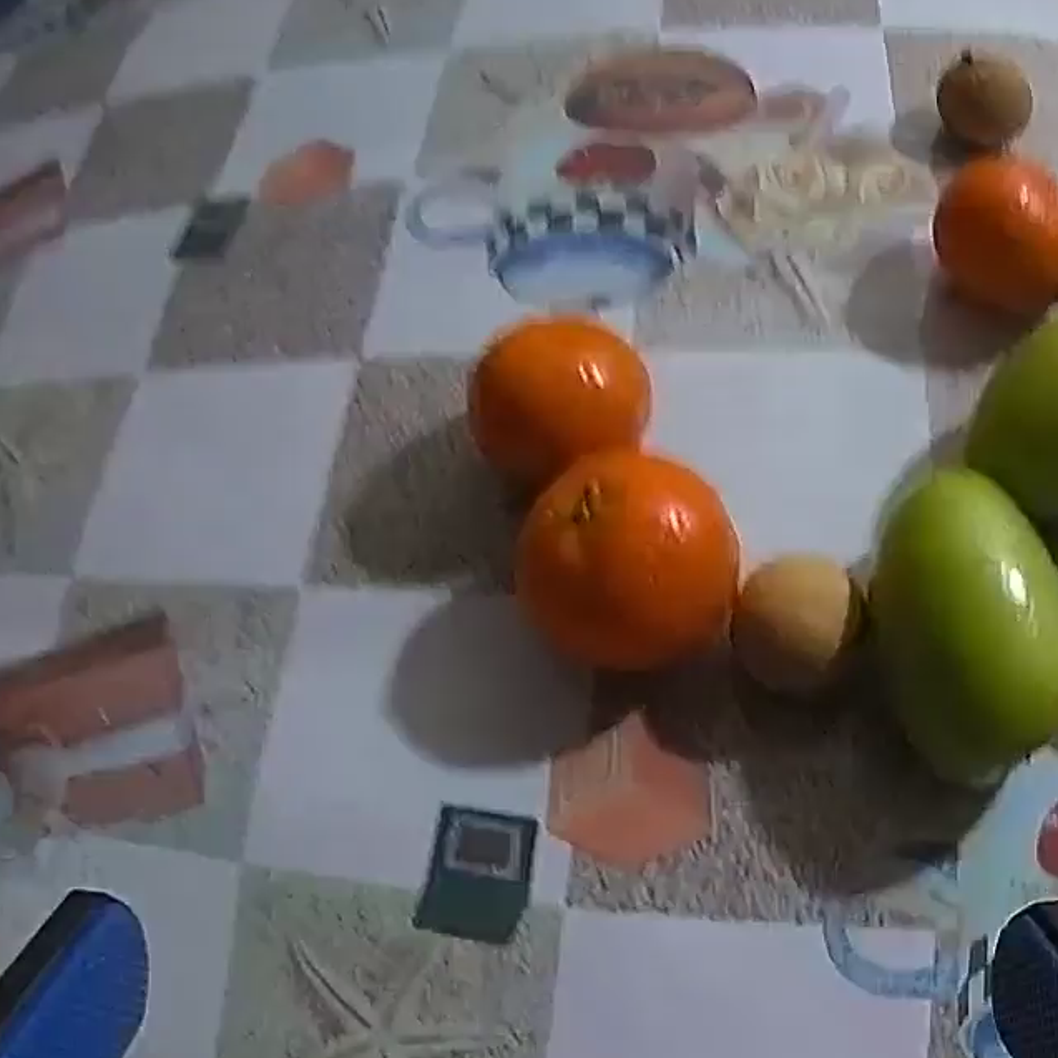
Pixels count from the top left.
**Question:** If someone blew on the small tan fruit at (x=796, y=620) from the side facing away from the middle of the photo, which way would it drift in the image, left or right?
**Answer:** left

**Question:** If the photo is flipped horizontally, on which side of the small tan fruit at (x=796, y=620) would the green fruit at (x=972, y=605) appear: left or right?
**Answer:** left

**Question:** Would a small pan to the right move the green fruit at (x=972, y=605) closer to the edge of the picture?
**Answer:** no

